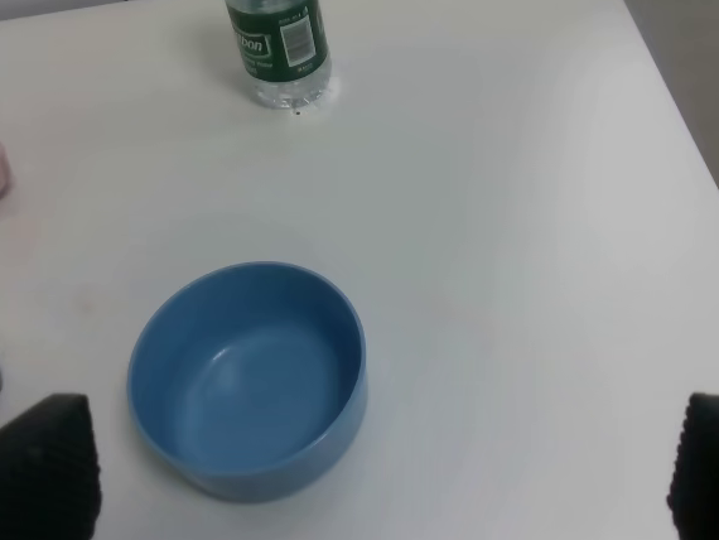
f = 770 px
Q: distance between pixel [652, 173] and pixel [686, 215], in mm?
The direct distance between pixel [652, 173] and pixel [686, 215] works out to 36 mm.
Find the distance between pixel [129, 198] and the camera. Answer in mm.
Relative to the camera, pixel [129, 198] sits at a depth of 505 mm.
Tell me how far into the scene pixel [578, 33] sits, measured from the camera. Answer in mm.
The distance from the camera to pixel [578, 33] is 558 mm.
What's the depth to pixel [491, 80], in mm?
The distance from the camera to pixel [491, 80] is 539 mm.
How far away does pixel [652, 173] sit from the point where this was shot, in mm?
Seen from the camera, pixel [652, 173] lies at a depth of 474 mm.
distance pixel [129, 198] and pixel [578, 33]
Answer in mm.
From pixel [129, 198] to pixel [578, 33] it is 338 mm.
